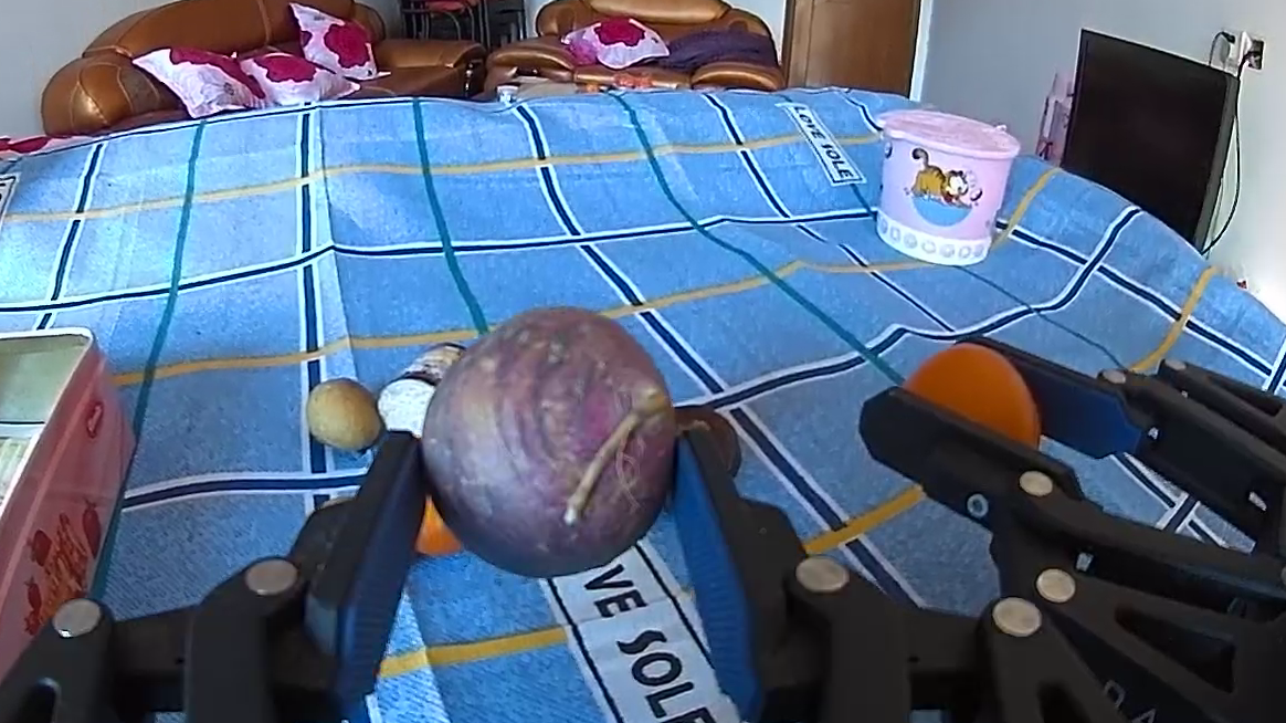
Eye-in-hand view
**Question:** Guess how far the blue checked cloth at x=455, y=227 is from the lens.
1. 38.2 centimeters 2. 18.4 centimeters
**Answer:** 1

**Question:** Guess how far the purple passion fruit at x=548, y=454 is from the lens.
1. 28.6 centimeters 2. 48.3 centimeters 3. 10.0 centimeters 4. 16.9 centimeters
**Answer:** 3

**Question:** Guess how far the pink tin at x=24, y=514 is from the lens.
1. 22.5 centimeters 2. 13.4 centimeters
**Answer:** 2

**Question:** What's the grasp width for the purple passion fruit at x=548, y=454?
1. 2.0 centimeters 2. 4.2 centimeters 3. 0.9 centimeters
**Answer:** 2

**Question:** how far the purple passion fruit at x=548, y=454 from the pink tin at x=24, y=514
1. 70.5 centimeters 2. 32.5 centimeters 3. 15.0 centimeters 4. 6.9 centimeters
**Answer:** 3

